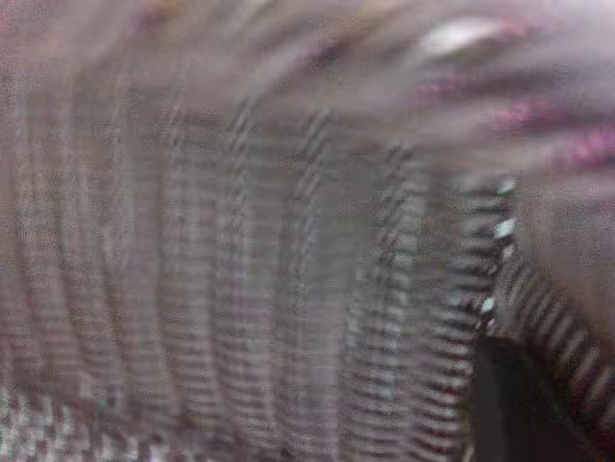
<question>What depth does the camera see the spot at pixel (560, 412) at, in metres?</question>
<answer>0.09 metres</answer>
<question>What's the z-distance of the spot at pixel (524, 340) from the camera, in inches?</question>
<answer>5 inches</answer>
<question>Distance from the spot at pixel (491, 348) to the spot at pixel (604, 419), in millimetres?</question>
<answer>23 millimetres</answer>
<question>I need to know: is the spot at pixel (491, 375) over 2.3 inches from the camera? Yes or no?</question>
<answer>yes</answer>
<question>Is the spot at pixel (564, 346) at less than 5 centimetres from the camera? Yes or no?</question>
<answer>no</answer>
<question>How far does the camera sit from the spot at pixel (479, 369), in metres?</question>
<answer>0.12 metres</answer>
